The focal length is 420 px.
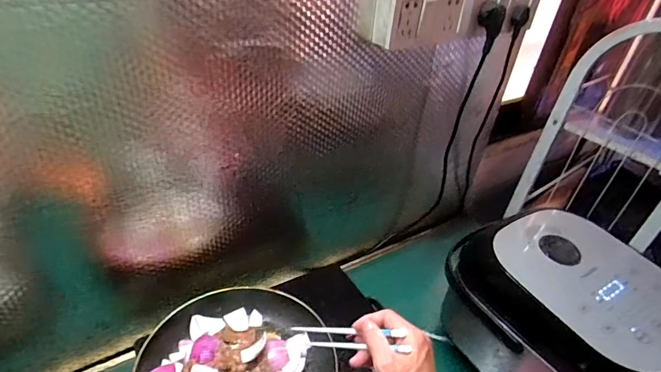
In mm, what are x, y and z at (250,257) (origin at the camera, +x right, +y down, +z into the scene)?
(-154, 138, 801)

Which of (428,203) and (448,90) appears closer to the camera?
(448,90)

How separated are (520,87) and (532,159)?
0.232 metres

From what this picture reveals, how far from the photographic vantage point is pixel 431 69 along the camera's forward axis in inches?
31.41

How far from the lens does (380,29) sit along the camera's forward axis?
650 mm

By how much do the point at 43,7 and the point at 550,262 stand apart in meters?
0.725

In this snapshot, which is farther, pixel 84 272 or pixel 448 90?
pixel 448 90

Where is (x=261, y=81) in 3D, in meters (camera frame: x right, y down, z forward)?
(-0.098, -0.149, 0.605)

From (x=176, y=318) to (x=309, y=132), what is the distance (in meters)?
0.376

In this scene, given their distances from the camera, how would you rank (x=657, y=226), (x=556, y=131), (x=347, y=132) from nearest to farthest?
(x=347, y=132) < (x=657, y=226) < (x=556, y=131)

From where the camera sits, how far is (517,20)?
78.2cm

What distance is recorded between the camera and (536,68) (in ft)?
3.626

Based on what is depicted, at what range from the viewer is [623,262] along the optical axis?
0.661 m

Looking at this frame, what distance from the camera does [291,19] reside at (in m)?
0.579

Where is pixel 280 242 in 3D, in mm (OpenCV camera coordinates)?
(-100, 112, 831)

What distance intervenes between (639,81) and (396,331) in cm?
80.8

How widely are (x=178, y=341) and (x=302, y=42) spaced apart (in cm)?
49.9

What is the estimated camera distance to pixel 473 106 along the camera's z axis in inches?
36.29

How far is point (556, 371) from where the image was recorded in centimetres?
56.9

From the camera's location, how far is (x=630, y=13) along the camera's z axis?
1069 millimetres

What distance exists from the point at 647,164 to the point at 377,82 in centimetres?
60.3

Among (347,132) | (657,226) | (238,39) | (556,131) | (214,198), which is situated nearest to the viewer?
(238,39)

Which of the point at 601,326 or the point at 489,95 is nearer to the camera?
the point at 601,326
